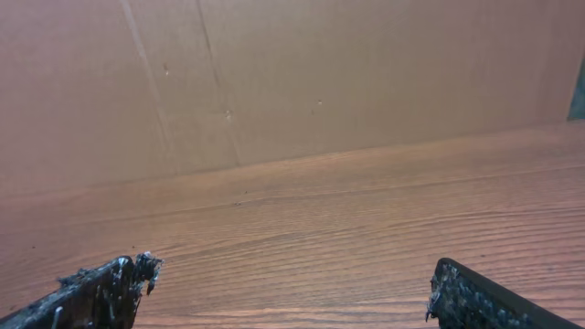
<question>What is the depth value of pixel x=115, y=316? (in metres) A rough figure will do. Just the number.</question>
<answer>0.08</answer>
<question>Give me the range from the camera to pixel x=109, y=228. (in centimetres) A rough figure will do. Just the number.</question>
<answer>52</answer>
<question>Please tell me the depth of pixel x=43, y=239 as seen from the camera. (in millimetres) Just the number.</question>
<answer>518</answer>
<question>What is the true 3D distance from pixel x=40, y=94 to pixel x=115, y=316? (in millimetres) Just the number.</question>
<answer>753</answer>
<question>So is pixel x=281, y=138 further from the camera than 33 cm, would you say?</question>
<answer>Yes</answer>
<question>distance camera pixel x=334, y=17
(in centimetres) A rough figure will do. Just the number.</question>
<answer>53</answer>
